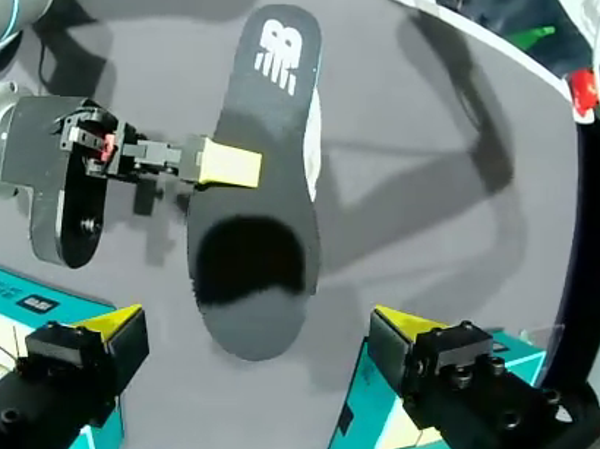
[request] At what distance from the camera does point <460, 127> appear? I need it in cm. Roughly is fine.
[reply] ~50 centimeters
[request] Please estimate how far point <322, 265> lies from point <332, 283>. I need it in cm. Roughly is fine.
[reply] ~3 centimeters
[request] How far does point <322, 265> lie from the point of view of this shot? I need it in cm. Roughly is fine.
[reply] ~46 centimeters
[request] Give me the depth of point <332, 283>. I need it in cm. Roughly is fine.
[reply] ~47 centimeters
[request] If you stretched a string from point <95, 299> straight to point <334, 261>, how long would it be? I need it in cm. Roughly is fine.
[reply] ~37 centimeters
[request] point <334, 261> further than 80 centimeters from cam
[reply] no
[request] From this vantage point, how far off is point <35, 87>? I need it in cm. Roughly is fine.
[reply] ~34 centimeters
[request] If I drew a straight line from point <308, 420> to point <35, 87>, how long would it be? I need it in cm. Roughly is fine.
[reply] ~76 centimeters
